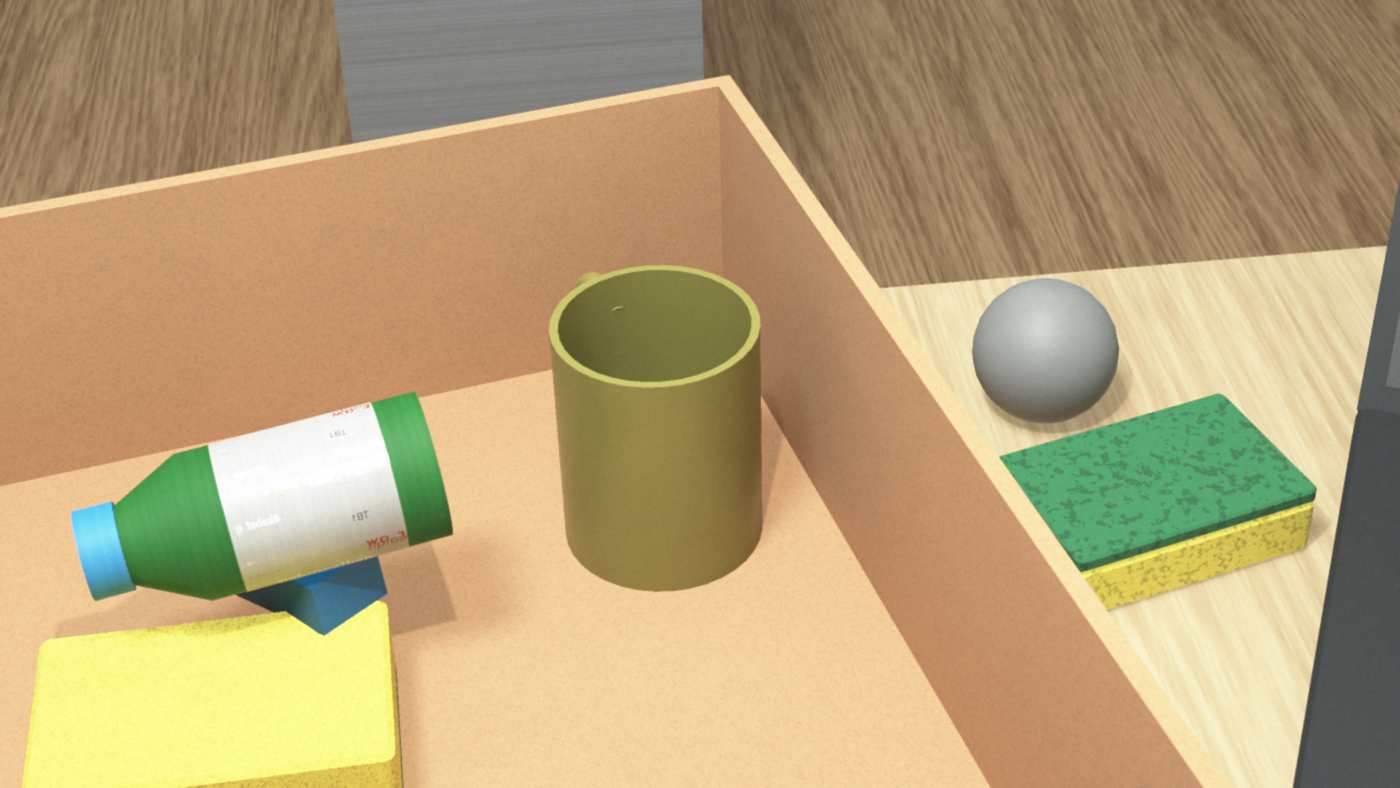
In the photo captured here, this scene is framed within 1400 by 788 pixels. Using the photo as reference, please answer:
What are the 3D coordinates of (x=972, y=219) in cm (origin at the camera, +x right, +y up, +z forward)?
(27.0, 17.3, 217.6)

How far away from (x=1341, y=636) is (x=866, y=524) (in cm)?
16.7

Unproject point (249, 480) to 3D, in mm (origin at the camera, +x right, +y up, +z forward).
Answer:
(-143, -27, 694)

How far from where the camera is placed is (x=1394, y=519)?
0.797 metres

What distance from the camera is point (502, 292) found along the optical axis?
2.851ft

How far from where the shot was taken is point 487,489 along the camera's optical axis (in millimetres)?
838

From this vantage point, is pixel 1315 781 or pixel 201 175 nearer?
pixel 1315 781

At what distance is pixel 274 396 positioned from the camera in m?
0.863

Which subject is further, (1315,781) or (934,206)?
(934,206)

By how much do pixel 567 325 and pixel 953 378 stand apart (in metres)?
0.189

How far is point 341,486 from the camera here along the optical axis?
69.8 centimetres

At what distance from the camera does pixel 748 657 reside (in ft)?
2.498

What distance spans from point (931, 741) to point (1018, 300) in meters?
0.194

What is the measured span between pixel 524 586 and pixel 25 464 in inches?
8.16

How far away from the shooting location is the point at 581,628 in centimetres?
77.5

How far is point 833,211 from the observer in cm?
219.4

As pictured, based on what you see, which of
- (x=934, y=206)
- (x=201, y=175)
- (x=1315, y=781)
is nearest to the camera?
(x=1315, y=781)
